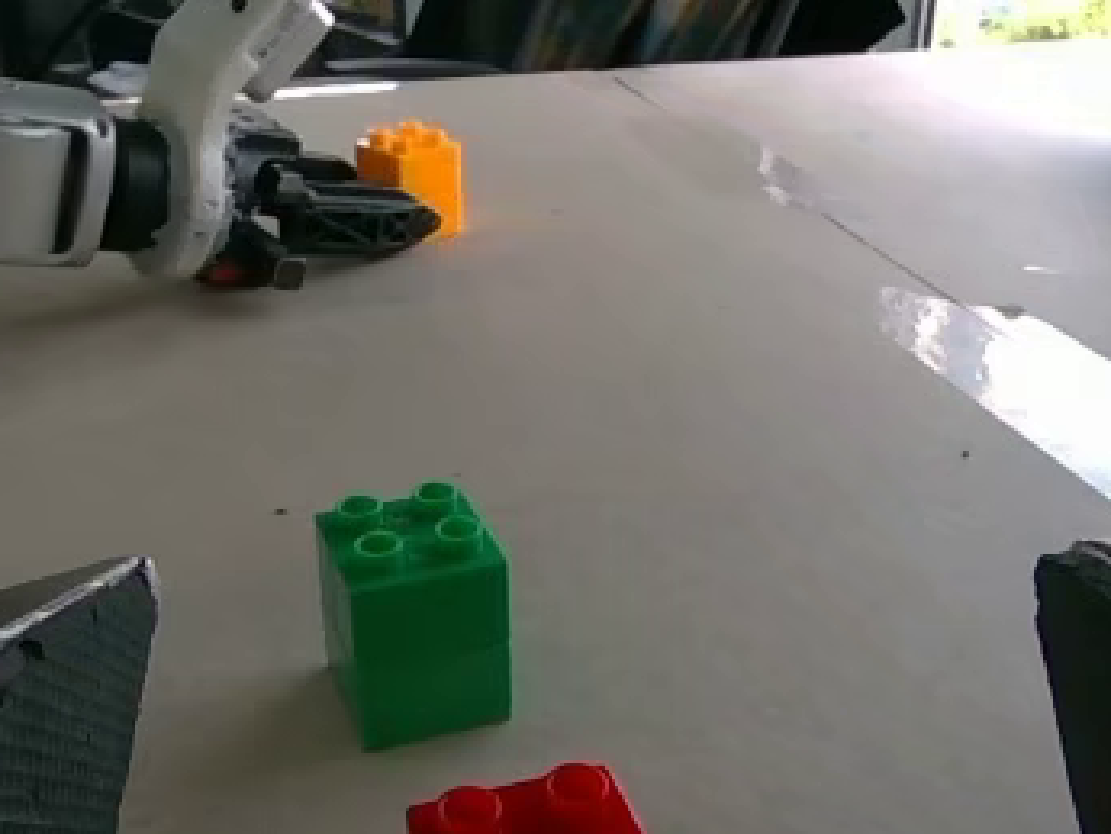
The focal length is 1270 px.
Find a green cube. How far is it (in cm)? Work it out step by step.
Position in the image: (417, 594)
Opposite edges: (398, 502), (438, 733)
Span in pixels = √((438 - 398)² + (733 - 502)²) = 234 px
Physical span ≈ 4.7 cm
Distance = focal length × physical span / span in pixels = 1270 × 4.7 / 234 = 25.5 cm
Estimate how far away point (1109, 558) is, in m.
0.093
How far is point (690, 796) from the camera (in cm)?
23.0
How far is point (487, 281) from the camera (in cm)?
47.2
